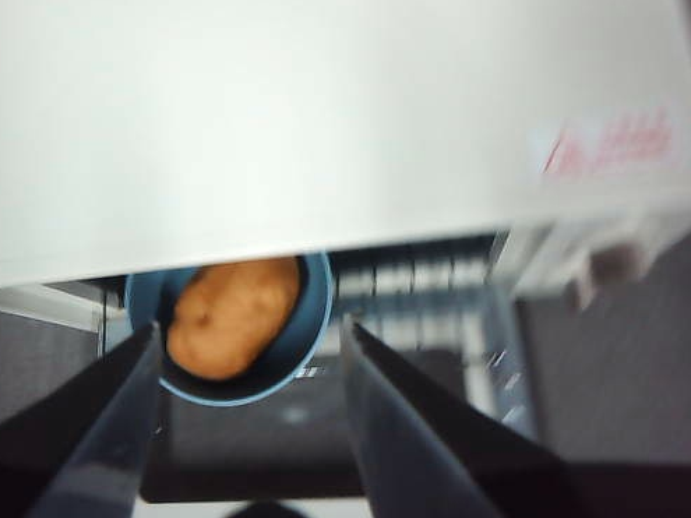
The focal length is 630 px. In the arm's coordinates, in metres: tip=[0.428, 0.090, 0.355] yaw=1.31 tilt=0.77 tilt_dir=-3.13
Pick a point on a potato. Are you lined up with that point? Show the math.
Potato: pixel (233, 316)
Where the gripper would land if lowered vertically: (338, 396)
Error right in the image ~ -0.063 m
Error up in the image ~ 0.048 m
Image right, in the arm's axes = (cos(yaw), sin(yaw)) = (cos(1.31), sin(1.31)) = (0.258, 0.966)
Image up, in the arm's axes = (-sin(yaw), cos(yaw)) = (-0.966, 0.258)
Move = error right * image right + error up * image up = -0.063 * (0.258, 0.966) + 0.048 * (-0.966, 0.258) = (-0.063, -0.048) m
Target = tip + move = (0.428, 0.090) + (-0.063, -0.048) = (0.365, 0.042) m
Distance to move = sqrt((-0.063)**2 + (-0.048)**2) = 0.079 m
Lined up (within 0.02 m)? 0.079 >= 0.02, so no
